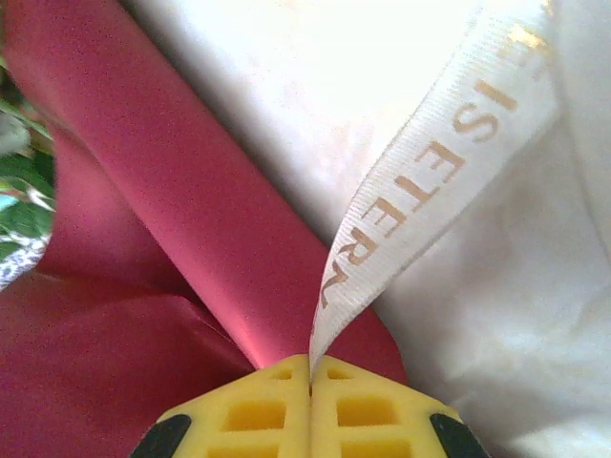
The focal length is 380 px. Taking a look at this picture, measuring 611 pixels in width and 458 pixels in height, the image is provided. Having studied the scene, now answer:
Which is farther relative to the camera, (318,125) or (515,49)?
(318,125)

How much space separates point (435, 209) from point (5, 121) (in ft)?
0.635

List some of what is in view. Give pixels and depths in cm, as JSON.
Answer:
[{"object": "paper", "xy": [172, 211], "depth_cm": 12.3}, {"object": "ribbon", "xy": [410, 200], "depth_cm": 9.4}]

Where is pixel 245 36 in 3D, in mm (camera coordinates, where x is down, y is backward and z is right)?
(-66, -125, -20)

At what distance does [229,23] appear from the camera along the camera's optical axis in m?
0.128

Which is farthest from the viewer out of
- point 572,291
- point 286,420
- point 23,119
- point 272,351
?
point 23,119

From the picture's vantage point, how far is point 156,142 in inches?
4.95

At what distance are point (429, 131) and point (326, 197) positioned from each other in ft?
0.173

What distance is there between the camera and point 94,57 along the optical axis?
0.436 ft

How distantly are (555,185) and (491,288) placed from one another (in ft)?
0.119

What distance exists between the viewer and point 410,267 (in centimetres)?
12.5

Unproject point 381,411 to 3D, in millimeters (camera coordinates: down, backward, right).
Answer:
(34, -71, 14)

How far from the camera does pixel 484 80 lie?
0.266ft

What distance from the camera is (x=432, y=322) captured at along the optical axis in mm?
131

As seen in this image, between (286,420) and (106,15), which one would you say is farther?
(106,15)

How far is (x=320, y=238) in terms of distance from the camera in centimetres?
15.0

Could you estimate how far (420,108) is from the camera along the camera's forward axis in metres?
0.093

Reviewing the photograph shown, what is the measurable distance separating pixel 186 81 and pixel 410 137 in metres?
0.110
